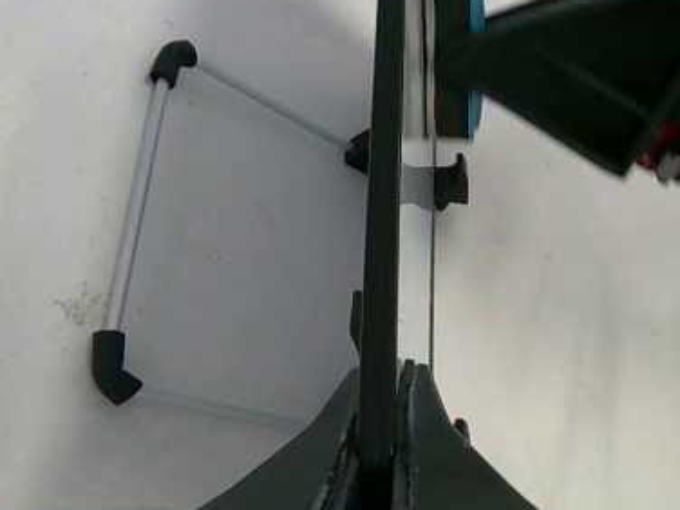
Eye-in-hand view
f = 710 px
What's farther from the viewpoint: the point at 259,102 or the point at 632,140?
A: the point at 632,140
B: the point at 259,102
B
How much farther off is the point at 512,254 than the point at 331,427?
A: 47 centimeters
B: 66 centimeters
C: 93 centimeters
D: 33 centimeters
D
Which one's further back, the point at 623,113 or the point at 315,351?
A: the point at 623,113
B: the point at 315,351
B
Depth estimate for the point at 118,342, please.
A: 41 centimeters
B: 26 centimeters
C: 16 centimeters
B
